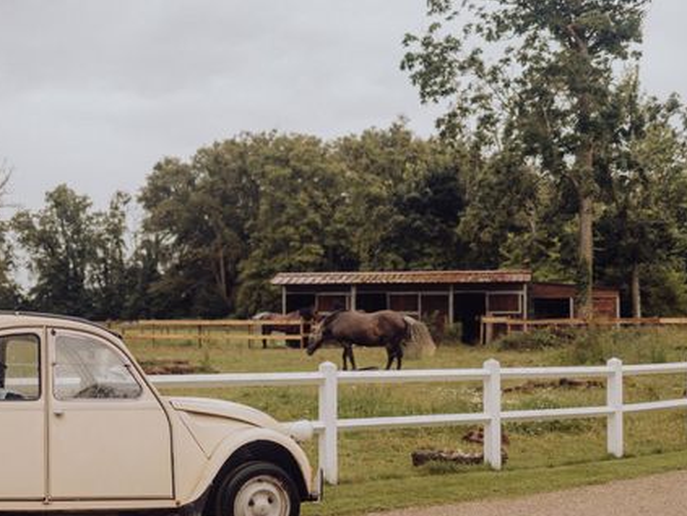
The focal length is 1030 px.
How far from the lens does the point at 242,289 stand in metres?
68.9

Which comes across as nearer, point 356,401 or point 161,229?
point 356,401

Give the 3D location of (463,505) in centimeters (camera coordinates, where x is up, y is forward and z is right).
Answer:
(-218, 916, 105)

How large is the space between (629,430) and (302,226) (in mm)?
51642

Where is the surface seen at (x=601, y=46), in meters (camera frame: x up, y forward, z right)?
(8.25, 40.95, 10.03)

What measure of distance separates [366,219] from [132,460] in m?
56.0

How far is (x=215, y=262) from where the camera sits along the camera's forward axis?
76407mm

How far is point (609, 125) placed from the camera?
39.6m

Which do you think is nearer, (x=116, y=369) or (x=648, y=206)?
(x=116, y=369)

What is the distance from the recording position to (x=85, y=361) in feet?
22.1

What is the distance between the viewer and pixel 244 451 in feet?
23.6

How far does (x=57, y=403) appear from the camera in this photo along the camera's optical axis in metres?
6.51

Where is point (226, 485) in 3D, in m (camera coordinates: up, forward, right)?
(-1.57, 7.06, -0.80)

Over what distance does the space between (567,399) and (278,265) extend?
49.3 meters

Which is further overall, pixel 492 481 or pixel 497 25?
pixel 497 25

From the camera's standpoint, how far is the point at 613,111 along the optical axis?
39.5 metres

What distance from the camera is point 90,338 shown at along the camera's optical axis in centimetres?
678

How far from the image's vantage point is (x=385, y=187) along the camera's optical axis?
6162 cm

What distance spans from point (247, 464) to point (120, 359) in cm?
116

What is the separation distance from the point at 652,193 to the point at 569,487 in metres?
44.2

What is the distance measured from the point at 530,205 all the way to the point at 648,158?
21.5 ft

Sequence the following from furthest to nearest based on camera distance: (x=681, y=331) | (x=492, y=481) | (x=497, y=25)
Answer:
(x=497, y=25) > (x=681, y=331) > (x=492, y=481)

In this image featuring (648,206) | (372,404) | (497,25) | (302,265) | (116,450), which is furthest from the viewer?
(302,265)
